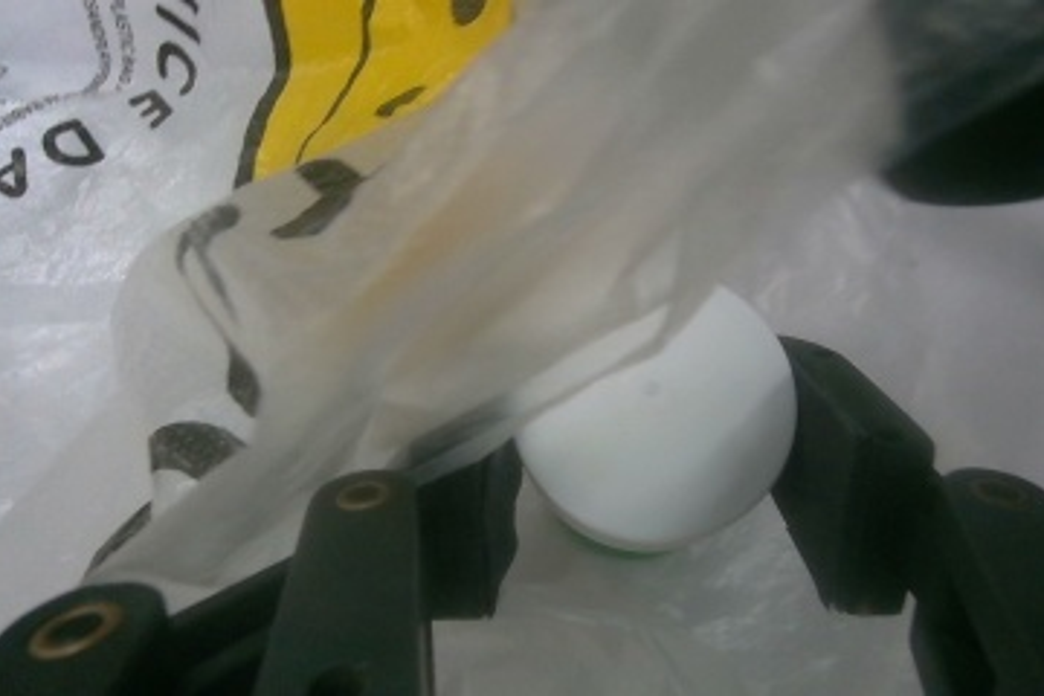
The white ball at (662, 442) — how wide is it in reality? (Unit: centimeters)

~2.1 centimeters.

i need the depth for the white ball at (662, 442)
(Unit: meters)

~0.070 meters.

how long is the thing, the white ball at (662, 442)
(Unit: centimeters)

~3.2 centimeters.

